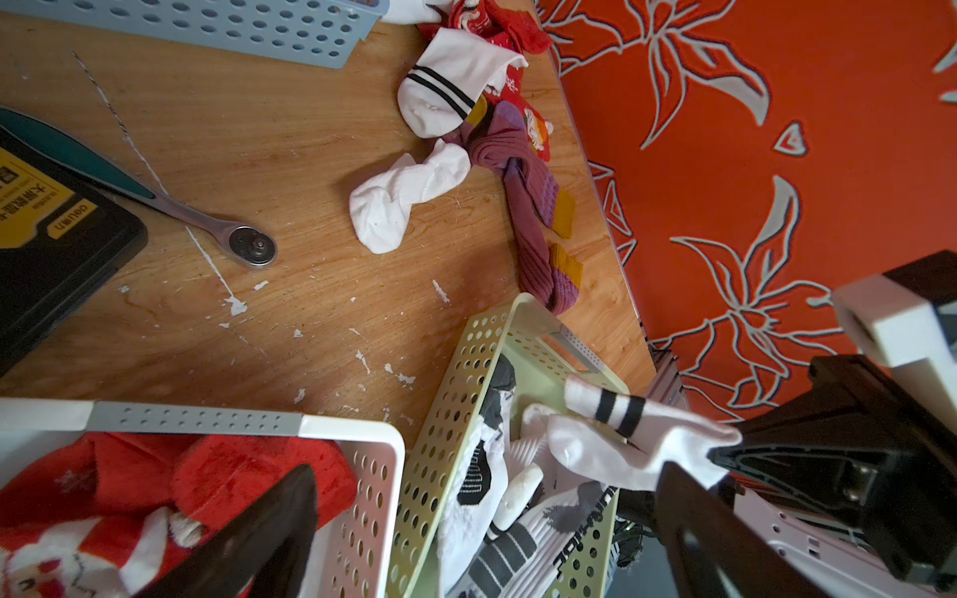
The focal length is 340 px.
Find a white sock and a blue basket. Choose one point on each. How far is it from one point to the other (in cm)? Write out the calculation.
White sock: pixel (460, 65), depth ≈ 34.6 cm
Blue basket: pixel (310, 32), depth ≈ 26.5 cm
Offset across the image ≈ 11.6 cm
Depth offset = 34.6 - 26.5 = 8.1 cm
Straight-line distance = sqrt(offset across the image^2 + depth offset^2) = sqrt(11.6^2 + 8.1^2) = 14.1 cm
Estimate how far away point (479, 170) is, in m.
0.42
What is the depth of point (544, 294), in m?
0.43
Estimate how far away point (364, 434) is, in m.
0.20
